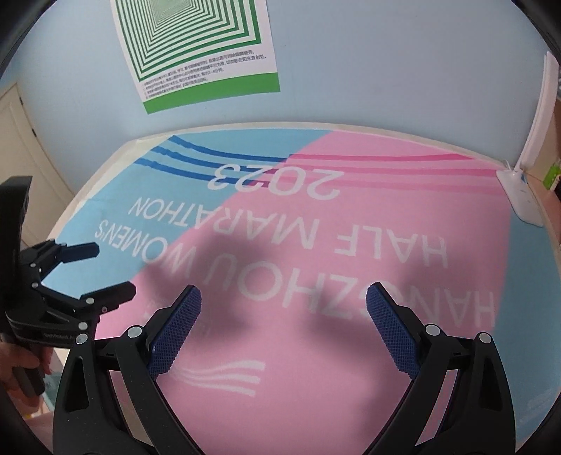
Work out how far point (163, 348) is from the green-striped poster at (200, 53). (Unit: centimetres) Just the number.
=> 57.9
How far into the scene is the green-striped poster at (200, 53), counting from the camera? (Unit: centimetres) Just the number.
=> 36.0
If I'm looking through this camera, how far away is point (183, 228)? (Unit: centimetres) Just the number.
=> 28.9
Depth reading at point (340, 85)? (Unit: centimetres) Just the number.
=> 36.5
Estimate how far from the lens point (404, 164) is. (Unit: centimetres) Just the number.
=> 31.5
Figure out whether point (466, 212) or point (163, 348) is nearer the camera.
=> point (163, 348)
